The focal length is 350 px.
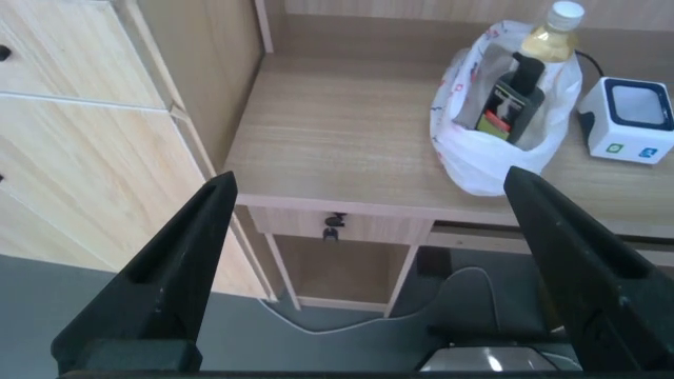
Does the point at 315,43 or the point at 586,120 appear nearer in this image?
the point at 586,120

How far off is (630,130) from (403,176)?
30.5cm

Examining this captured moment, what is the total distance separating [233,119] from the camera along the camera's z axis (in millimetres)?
559

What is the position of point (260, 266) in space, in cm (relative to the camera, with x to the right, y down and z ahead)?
(-17.7, 17.0, 82.9)

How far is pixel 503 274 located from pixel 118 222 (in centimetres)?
106.8

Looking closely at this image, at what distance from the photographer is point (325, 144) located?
0.512 meters

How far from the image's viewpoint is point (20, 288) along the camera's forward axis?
1.122m

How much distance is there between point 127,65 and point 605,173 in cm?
61.7

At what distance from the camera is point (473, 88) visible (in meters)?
0.556

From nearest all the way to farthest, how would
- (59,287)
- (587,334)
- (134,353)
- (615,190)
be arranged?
(134,353) → (587,334) → (615,190) → (59,287)

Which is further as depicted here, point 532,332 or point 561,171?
point 532,332

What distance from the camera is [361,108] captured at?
555mm

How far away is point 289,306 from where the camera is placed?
3.464 feet

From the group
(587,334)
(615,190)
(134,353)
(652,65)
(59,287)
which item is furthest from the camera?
(59,287)

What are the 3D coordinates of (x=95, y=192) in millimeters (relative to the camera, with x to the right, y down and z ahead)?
(-419, -5, 606)

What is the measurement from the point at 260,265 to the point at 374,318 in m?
0.407

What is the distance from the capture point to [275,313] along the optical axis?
3.432 feet

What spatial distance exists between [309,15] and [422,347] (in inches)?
35.24

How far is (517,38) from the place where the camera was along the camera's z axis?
0.558 metres

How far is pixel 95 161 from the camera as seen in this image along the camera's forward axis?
523 mm

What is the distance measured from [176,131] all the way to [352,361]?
798 millimetres

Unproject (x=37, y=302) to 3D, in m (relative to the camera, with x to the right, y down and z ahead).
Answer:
(-0.940, 0.339, 1.097)

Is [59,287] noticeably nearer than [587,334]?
No
